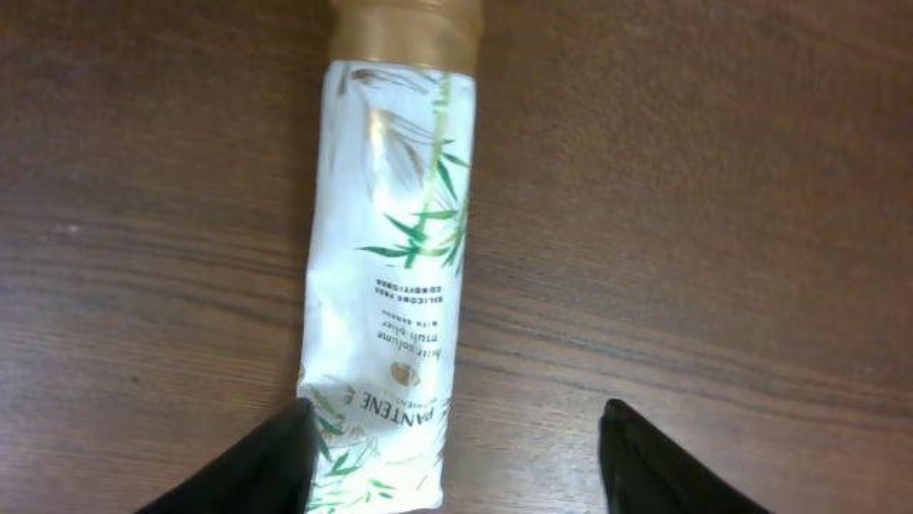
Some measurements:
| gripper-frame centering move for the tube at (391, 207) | Left by 19 millimetres, up by 25 millimetres. |
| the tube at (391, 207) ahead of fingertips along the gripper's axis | 64 millimetres. |
